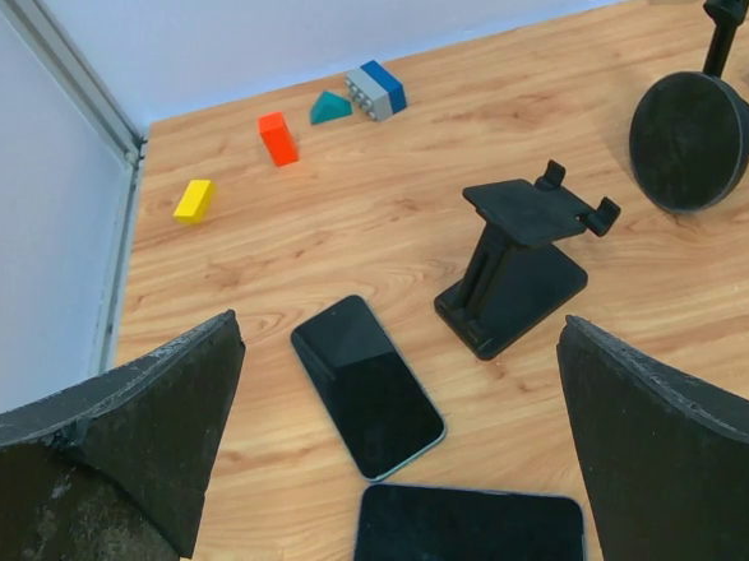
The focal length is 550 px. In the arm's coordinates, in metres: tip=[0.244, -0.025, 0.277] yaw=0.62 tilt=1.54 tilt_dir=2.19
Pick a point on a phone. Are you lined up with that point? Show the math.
Phone: pixel (388, 421)
Going straight down, the gripper lands at: (476, 528)
Gap right in the picture ≈ -0.059 m
Gap up in the picture ≈ 0.075 m
Picture right, in the arm's axes = (cos(yaw), sin(yaw)) = (cos(0.62), sin(0.62)) = (0.814, 0.581)
Picture up, in the arm's axes = (-sin(yaw), cos(yaw)) = (-0.581, 0.814)
Move = gap right × picture right + gap up × picture up = -0.059 × (0.814, 0.581) + 0.075 × (-0.581, 0.814) = (-0.092, 0.027) m
Goal = tip + move = (0.244, -0.025) + (-0.092, 0.027) = (0.152, 0.002) m
Length of the move = √((-0.092)² + 0.027²) = 0.096 m
Lined up (within 0.02 m)? 0.096 ≥ 0.02, so no
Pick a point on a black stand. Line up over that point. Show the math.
Black stand: pixel (519, 279)
Going straight down, the gripper lands at: (476, 528)
Gap right in the picture ≈ 0.050 m
Gap up in the picture ≈ 0.188 m
Picture right, in the arm's axes = (cos(yaw), sin(yaw)) = (cos(0.62), sin(0.62)) = (0.814, 0.581)
Picture up, in the arm's axes = (-sin(yaw), cos(yaw)) = (-0.581, 0.814)
Move = gap right × picture right + gap up × picture up = 0.050 × (0.814, 0.581) + 0.188 × (-0.581, 0.814) = (-0.069, 0.182) m
Goal = tip + move = (0.244, -0.025) + (-0.069, 0.182) = (0.175, 0.157) m
Length of the move = √((-0.069)² + 0.182²) = 0.195 m
Already lined up (within 0.02 m)? 0.195 ≥ 0.02, so no
